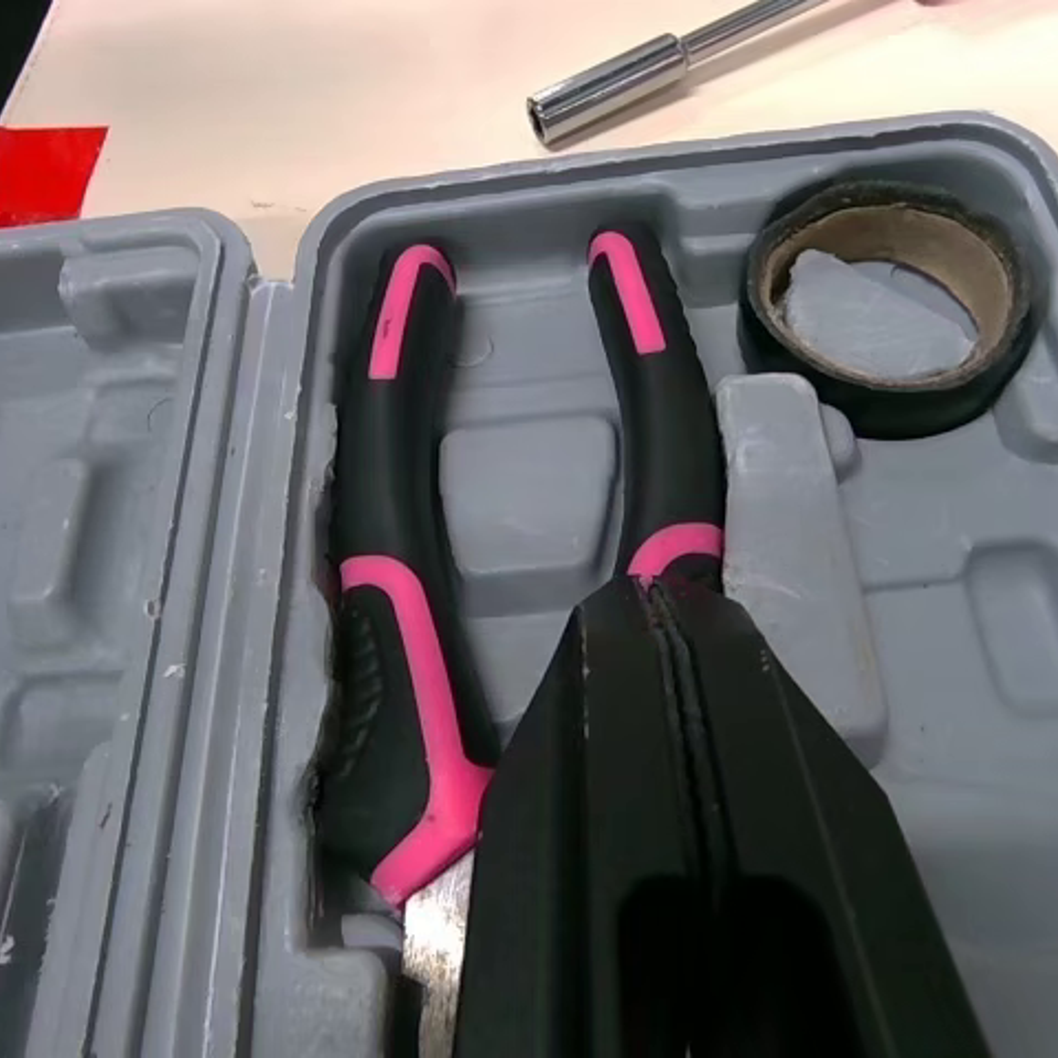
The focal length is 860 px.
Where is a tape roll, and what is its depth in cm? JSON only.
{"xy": [911, 225], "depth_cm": 12.9}
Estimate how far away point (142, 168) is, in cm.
18.0
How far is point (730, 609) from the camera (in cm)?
9.2
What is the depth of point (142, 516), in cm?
12.9
